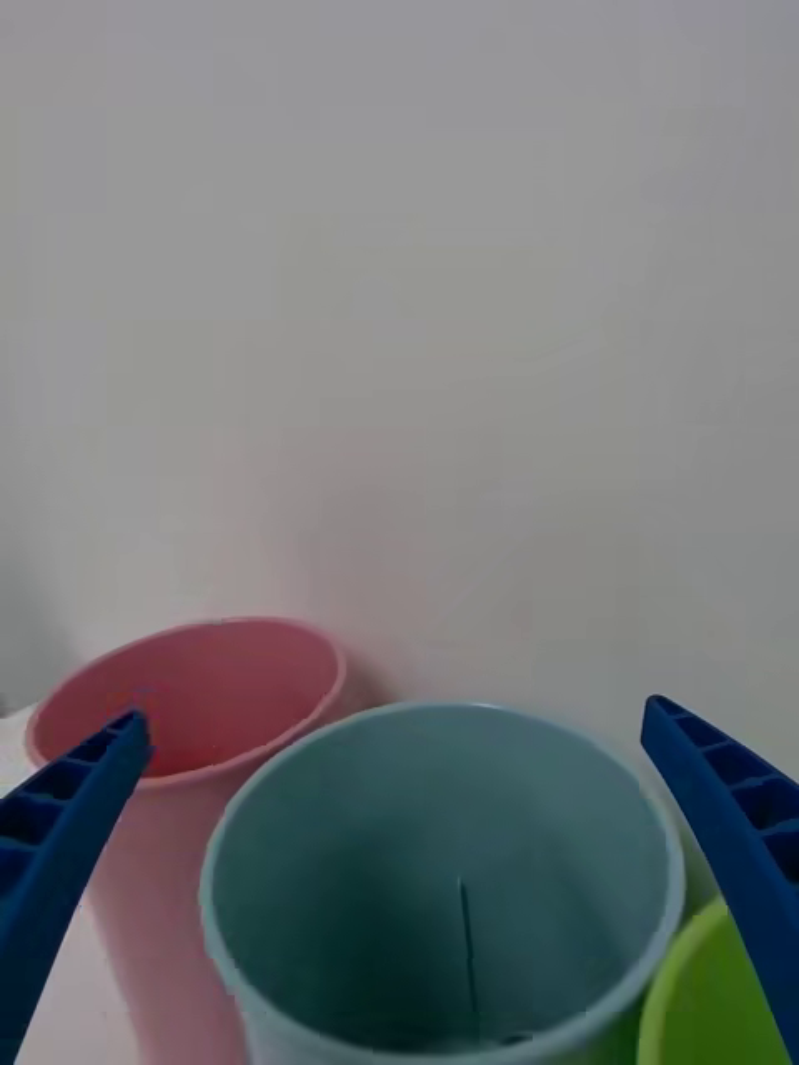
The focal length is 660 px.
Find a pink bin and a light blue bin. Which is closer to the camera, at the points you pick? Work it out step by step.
Pink bin: pixel (183, 699), depth ~ 42.3 cm
Light blue bin: pixel (441, 867), depth ~ 31.3 cm
Compare the depths: 31.3 < 42.3
Answer: light blue bin
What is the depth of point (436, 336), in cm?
28.5
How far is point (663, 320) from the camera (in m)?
0.220
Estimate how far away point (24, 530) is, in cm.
73.3
